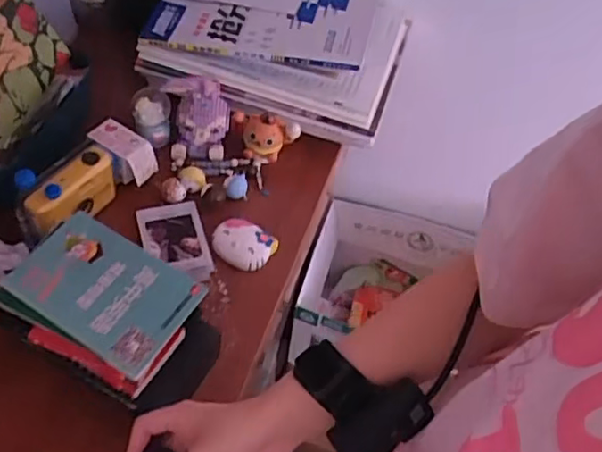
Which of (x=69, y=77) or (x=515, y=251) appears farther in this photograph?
(x=69, y=77)

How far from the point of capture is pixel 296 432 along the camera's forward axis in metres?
0.44

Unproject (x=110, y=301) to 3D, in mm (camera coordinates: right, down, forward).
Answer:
(-157, 62, 497)

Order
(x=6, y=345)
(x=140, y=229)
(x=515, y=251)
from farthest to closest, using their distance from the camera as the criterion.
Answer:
(x=140, y=229), (x=6, y=345), (x=515, y=251)

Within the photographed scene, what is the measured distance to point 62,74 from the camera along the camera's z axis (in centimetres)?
70.0

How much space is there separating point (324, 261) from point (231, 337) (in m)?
0.64

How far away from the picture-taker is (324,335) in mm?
1006

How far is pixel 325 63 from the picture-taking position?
695 mm

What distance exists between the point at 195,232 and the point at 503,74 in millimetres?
605

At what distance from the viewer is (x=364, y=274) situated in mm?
1255

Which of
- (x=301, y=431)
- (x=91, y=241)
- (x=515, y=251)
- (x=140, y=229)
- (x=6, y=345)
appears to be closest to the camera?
(x=515, y=251)

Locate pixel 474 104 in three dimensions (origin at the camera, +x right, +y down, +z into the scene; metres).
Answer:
(0.279, -0.195, 1.040)

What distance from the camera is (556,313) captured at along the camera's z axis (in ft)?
1.28

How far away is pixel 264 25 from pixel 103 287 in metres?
0.37

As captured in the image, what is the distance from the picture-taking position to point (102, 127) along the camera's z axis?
0.68 meters

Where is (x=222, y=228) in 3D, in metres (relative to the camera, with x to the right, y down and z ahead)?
(-0.084, 0.002, 0.652)

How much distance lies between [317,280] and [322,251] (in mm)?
80

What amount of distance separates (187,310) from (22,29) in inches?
15.03

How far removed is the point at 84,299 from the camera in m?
0.50

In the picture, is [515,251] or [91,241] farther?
[91,241]

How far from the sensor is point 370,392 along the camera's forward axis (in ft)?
1.39

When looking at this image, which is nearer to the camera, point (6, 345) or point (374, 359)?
point (374, 359)

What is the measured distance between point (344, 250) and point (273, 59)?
57.4cm
